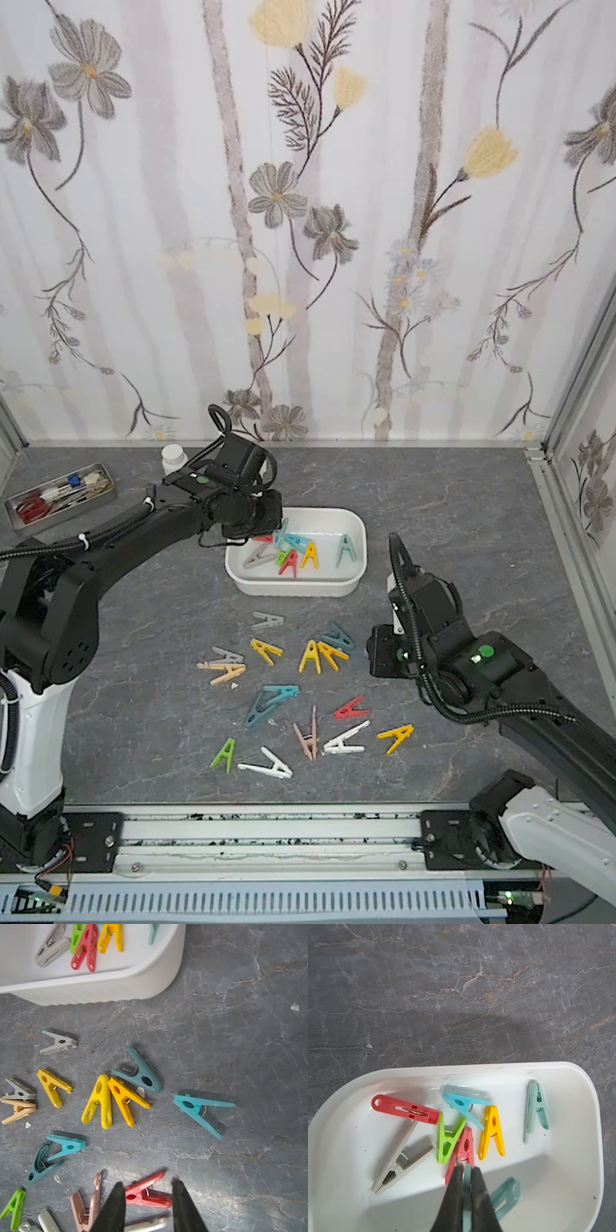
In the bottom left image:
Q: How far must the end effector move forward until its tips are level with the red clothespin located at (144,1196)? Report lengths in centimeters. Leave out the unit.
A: 6.7
